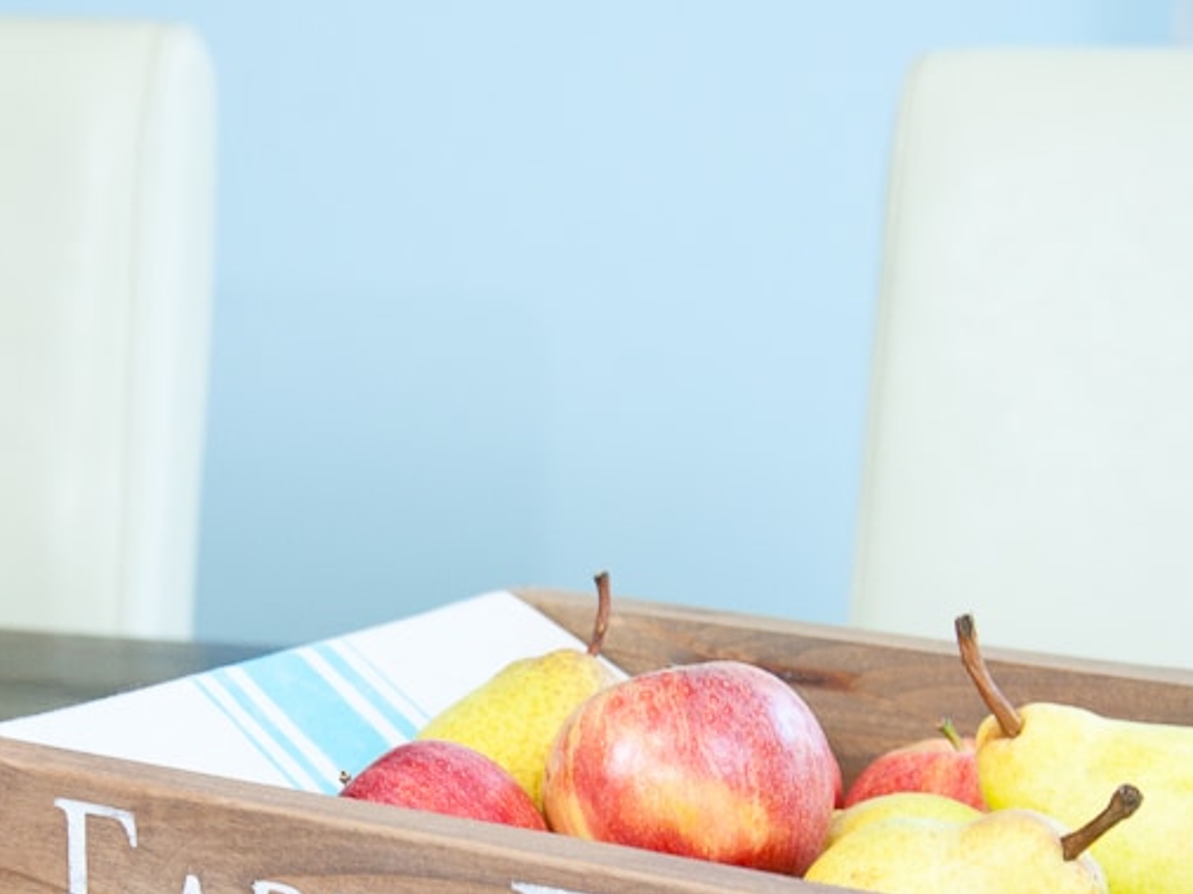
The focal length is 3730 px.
<question>Please give distance of the green pear at <1180, 810> from the yellow pear at <981, 862>.</question>
<answer>They're about 9.3 cm apart.</answer>
<question>Please verify whether the lens is less than 160 cm from the yellow pear at <981, 862>. Write 1 for yes and 0 for no.</question>
<answer>1</answer>
<question>The surface at <307, 699> — depth?</question>
<answer>It's roughly 109.5 cm from the lens.</answer>
<question>What is the depth value of the surface at <595, 732>?</question>
<answer>About 99.9 cm from the camera.</answer>
<question>Give an estimate of the distance between the surface at <795, 765> and the surface at <359, 678>.</question>
<answer>approx 18.7 cm</answer>
<question>Depth estimate for the green pear at <1180, 810>, please.</question>
<answer>Looks like 98.5 cm.</answer>
<question>What's the depth of the surface at <795, 765> in this frame?</question>
<answer>Roughly 99.4 cm from the viewpoint.</answer>
